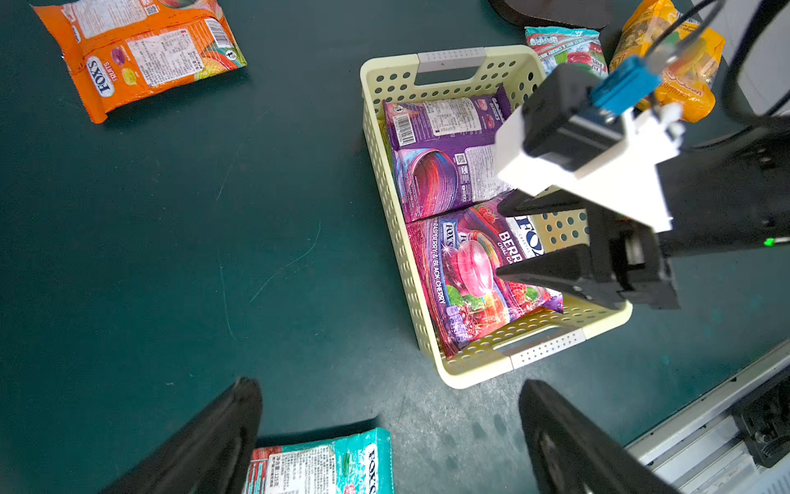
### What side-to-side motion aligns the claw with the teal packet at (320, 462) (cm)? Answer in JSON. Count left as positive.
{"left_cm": 6.3}

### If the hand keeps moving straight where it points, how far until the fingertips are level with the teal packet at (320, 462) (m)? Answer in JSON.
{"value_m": 0.075}

